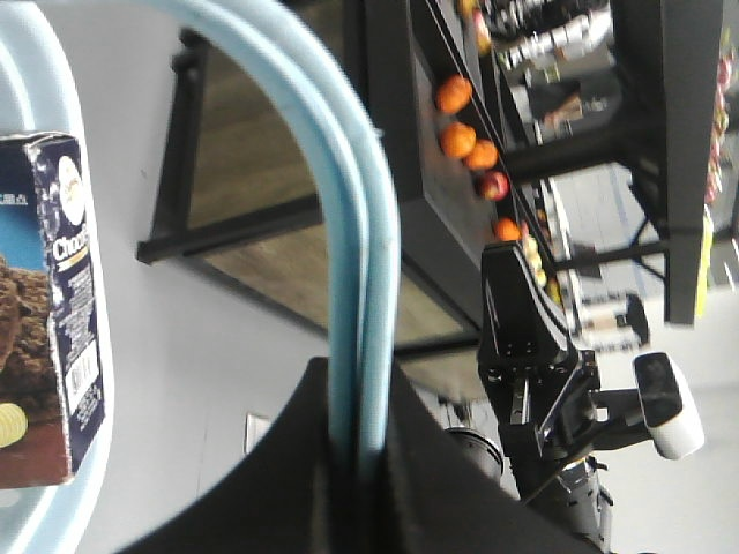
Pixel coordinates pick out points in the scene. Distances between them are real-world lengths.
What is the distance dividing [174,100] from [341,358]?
5.574 ft

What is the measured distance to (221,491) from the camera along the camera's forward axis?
7.0 cm

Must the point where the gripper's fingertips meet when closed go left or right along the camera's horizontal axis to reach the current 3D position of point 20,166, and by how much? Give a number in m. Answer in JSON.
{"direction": "left", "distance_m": 0.103}

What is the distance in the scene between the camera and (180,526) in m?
0.06

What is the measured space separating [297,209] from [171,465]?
665 millimetres

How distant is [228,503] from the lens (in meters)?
0.07

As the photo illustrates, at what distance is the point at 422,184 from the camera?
1052 millimetres

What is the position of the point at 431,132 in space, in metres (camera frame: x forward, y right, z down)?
(1.270, 0.169, -0.267)

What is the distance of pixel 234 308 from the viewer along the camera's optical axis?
1677 millimetres

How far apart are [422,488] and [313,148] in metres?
0.05

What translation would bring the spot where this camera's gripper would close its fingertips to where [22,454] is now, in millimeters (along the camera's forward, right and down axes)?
(74, -113, 39)

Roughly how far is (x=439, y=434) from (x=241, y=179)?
1.32m

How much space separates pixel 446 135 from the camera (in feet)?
4.28

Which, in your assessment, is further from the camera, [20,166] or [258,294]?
[258,294]

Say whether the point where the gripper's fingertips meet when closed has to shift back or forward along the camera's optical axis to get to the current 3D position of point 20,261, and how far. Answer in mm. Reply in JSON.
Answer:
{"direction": "forward", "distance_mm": 62}

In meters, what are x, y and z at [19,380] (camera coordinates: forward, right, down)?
(0.188, -0.110, 0.042)

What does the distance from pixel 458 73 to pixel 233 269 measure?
73.0cm

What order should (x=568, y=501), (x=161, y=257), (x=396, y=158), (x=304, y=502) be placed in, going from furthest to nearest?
(x=161, y=257) → (x=396, y=158) → (x=568, y=501) → (x=304, y=502)

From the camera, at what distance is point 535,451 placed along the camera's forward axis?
342 mm

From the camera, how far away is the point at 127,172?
56.09 inches

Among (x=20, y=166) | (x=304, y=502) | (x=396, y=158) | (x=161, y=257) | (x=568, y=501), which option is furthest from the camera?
(x=161, y=257)

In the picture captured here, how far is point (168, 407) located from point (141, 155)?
64.4cm

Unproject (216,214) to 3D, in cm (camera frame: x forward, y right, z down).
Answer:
(135.0, -32.9, -9.0)

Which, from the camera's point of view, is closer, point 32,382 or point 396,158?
point 32,382

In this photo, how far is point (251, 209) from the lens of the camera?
1304mm

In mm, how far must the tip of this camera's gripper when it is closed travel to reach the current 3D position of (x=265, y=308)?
1727

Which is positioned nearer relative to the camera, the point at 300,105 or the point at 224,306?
the point at 300,105
